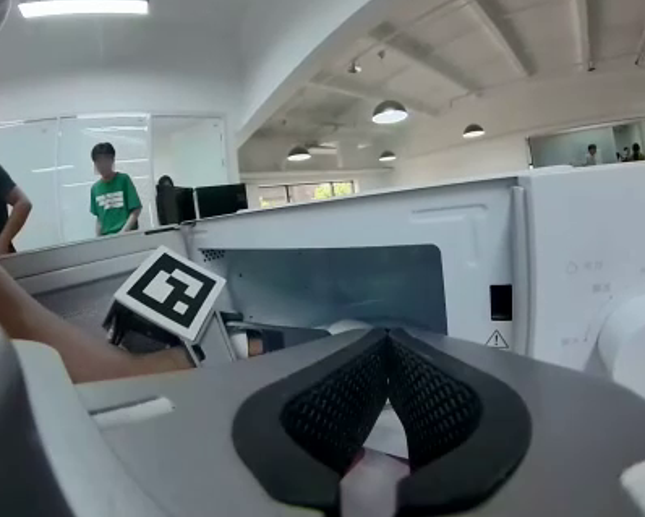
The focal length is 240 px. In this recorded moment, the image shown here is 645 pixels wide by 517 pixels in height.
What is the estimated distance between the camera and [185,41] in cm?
229.8

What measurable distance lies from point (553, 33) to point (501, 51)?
94.7 cm

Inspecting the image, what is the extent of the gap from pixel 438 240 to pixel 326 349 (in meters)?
0.08

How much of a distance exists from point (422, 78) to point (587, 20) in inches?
116.03

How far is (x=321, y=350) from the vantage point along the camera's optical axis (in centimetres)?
9.7

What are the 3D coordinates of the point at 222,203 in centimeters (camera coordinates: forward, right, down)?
(169.6, -70.2, -35.7)

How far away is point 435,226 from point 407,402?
8.5cm

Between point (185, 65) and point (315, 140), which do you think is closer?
point (185, 65)

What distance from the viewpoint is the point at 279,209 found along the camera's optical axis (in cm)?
18.8

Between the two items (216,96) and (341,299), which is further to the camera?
(216,96)

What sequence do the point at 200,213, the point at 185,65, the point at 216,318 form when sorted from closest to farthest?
the point at 216,318, the point at 200,213, the point at 185,65

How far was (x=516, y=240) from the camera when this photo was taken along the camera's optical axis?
90mm

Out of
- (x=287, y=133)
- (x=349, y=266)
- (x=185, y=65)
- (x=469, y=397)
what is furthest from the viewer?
(x=287, y=133)

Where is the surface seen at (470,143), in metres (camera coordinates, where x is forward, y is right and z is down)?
(4.042, 3.011, -2.331)

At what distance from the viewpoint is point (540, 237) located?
73 mm

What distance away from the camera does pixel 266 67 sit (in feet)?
6.68

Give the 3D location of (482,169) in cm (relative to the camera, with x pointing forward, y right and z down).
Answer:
(405.0, 322.1, -174.9)

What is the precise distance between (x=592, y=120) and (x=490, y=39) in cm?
250.6

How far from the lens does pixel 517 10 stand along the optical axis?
1509mm

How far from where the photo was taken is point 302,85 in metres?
1.89

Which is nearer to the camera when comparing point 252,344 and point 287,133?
point 252,344

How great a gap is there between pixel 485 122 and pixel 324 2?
4.31m

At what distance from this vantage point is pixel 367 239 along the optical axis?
0.15m
